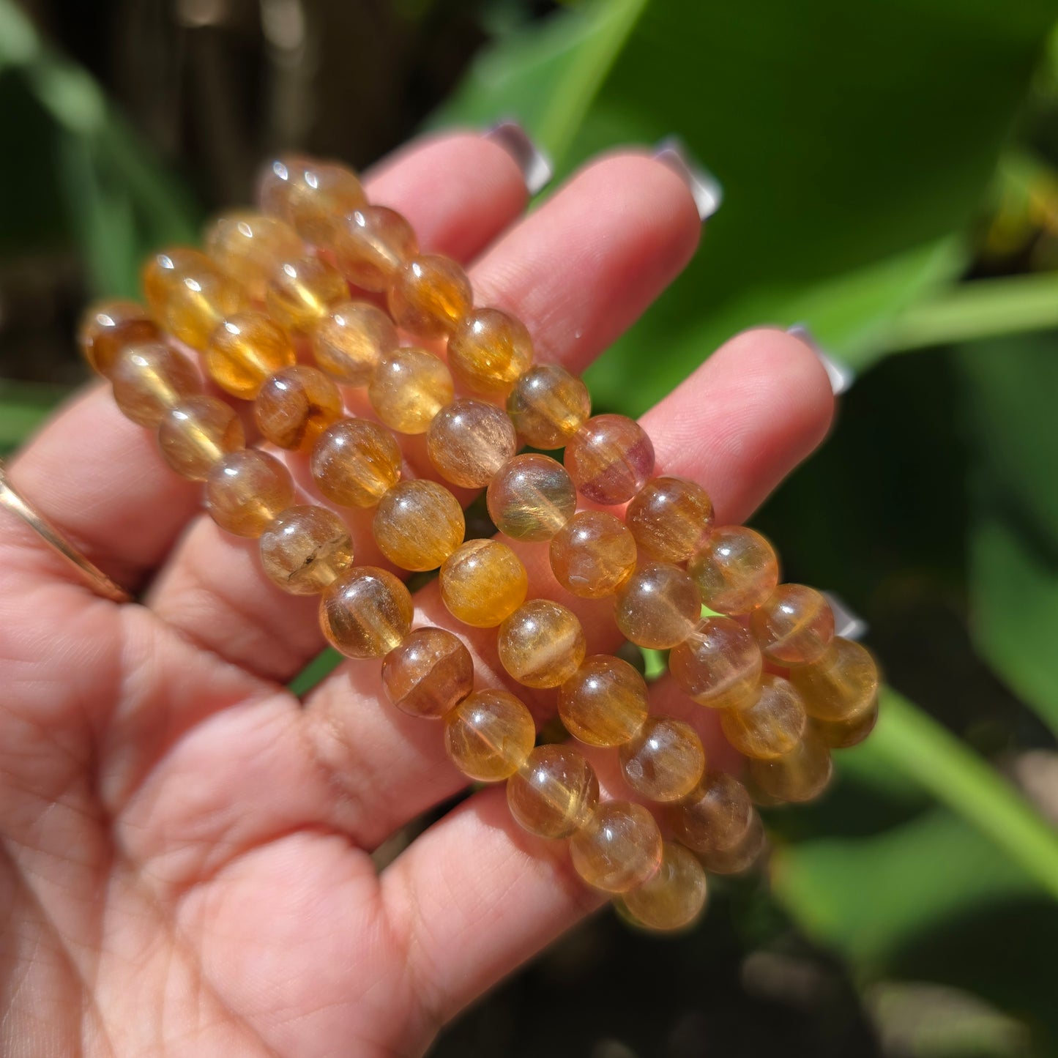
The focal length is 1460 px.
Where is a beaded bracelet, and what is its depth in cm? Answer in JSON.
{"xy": [487, 578], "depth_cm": 12.8}
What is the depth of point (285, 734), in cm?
13.8
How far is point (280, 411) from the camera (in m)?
0.133
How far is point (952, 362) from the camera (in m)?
0.176
